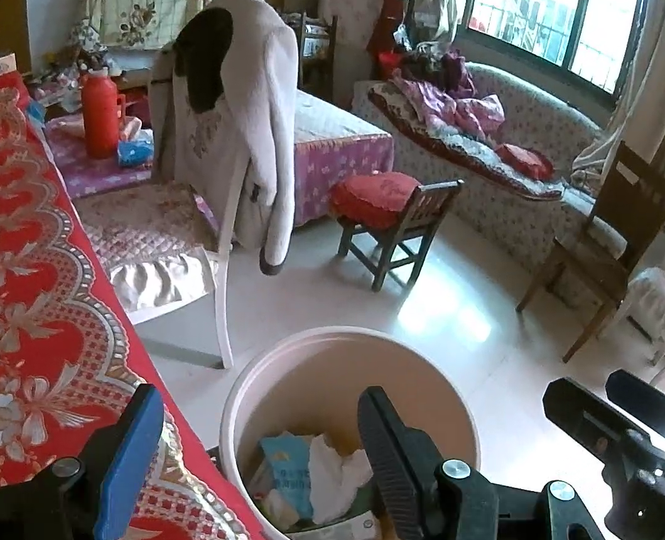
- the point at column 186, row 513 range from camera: 21 cm
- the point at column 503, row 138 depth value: 247 cm
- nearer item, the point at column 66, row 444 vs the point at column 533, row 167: the point at column 66, row 444
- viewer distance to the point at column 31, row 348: 27 cm
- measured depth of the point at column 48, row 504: 5 cm
